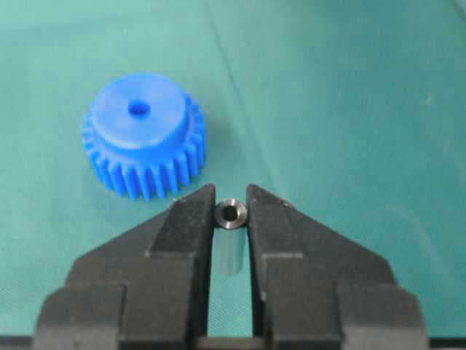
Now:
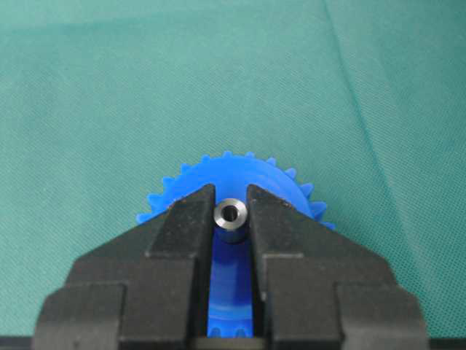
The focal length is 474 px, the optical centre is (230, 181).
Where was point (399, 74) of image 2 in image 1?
[255, 43]
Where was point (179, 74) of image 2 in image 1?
[110, 52]
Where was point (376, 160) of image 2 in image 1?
[238, 91]
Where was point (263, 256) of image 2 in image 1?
on the gripper
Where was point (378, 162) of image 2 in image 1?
[240, 92]
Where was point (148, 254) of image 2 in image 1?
on the gripper
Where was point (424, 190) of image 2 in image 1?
[268, 105]
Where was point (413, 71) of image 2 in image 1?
[264, 41]
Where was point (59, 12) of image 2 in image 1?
[26, 21]
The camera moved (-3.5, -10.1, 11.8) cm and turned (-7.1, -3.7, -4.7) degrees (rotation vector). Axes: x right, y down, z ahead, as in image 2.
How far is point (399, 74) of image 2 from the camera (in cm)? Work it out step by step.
Match in image 1: (255, 43)
Lens distortion: small
Corrected for the turn = (255, 43) rotated by (7.1, 3.7, 4.7) degrees = (302, -21)
Shift in x = 302 - 399 = -97 px
Pixels from centre = 302 - 230 = 72 px
Depth = (focal length × move right - pixels from centre × move ahead) / shift = (474 × (-3.5) - 72 × 11.8) / (-97) = (-1659 - 849.6) / (-97) = -2508.6 / (-97) = 25.9 cm
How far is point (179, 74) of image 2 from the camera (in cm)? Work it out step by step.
Match in image 1: (110, 52)
Lens distortion: small
Corrected for the turn = (110, 52) rotated by (7.1, 3.7, 4.7) degrees = (151, -20)
Shift in y = -20 - 74 = -94 px
Pixels from centre = -20 - 181 = -201 px
Depth = (focal length × move down - pixels from centre × move ahead) / shift = (474 × (-10.1) - (-201) × 11.8) / (-94) = (-4787.4 - (-2371.8)) / (-94) = -2415.6 / (-94) = 25.7 cm
